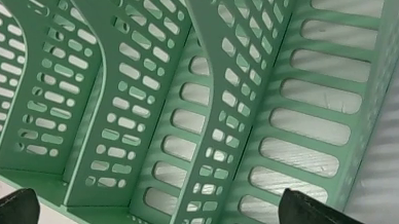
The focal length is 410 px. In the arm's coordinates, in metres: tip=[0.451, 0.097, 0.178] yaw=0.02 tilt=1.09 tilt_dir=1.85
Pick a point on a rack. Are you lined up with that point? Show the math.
Rack: at (170, 49)
Where the gripper would land if lowered vertically: (265, 204)
Gap right in the picture ≈ -0.066 m
Gap up in the picture ≈ 0.126 m
Picture right, in the arm's axes = (cos(yaw), sin(yaw)) = (cos(0.02), sin(0.02)) = (1.000, 0.020)
Picture up, in the arm's axes = (-sin(yaw), cos(yaw)) = (-0.020, 1.000)
Move = gap right × picture right + gap up × picture up = -0.066 × (1.000, 0.020) + 0.126 × (-0.020, 1.000) = (-0.069, 0.125) m
New position = tip + move = (0.451, 0.097) + (-0.069, 0.125) = (0.382, 0.222) m
Length of the move = √((-0.069)² + 0.125²) = 0.143 m
Lined up (within 0.02 m)? 0.143 ≥ 0.02, so no
